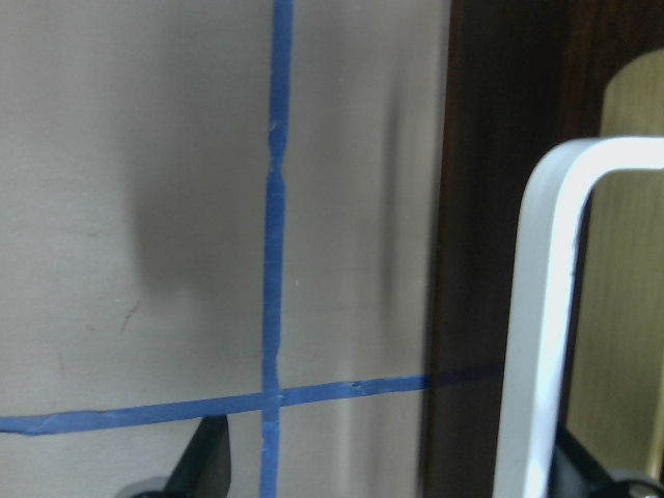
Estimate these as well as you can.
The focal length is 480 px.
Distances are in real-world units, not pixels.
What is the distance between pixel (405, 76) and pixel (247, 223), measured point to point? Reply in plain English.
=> 11.5 centimetres
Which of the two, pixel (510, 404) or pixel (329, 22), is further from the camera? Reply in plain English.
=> That would be pixel (329, 22).
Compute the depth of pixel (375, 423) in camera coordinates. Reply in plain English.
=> I'd say 29.0 centimetres.
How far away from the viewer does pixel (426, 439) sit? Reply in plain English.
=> Close to 30.3 centimetres.
